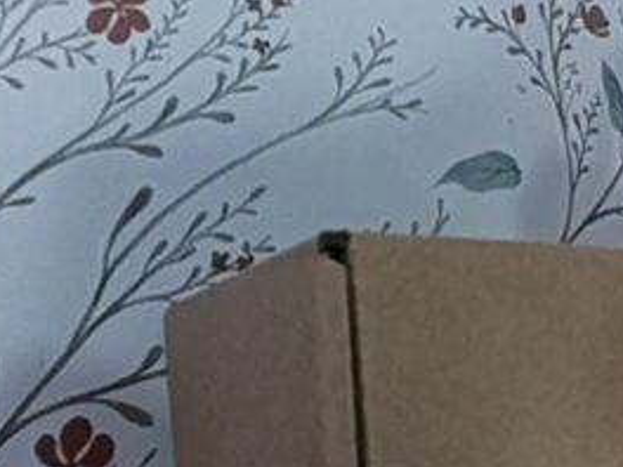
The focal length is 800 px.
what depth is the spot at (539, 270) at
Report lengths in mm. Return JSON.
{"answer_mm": 112}
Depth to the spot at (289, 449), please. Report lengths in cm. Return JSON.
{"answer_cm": 10}
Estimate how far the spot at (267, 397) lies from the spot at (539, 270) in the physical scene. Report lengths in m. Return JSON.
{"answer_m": 0.04}
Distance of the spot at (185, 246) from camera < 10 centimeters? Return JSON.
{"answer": false}
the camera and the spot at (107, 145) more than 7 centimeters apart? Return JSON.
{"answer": true}
